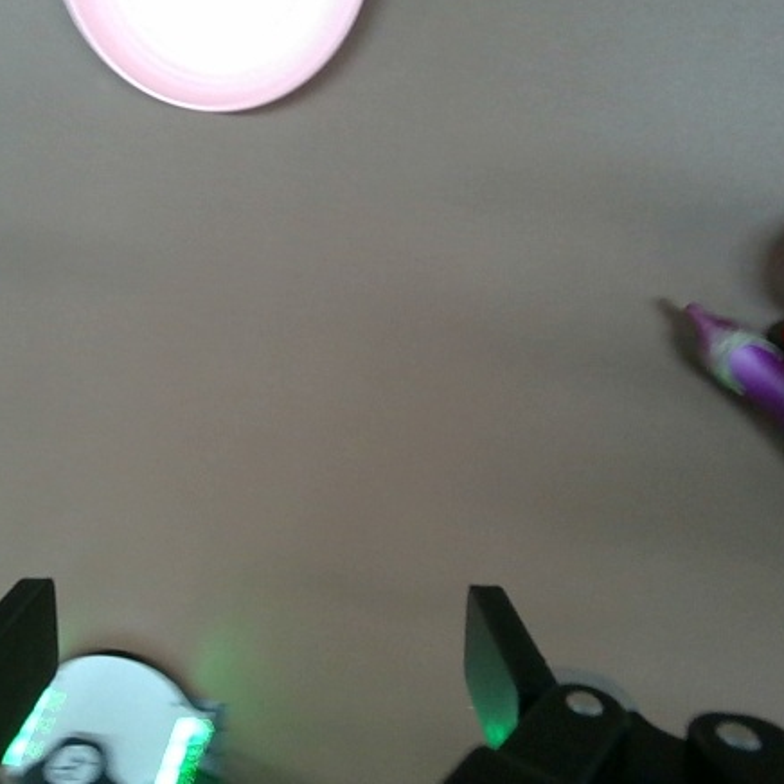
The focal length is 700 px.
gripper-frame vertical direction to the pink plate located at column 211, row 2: Up.
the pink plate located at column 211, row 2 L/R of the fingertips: Left.
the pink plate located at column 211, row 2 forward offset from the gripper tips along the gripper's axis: 30.2 centimeters.
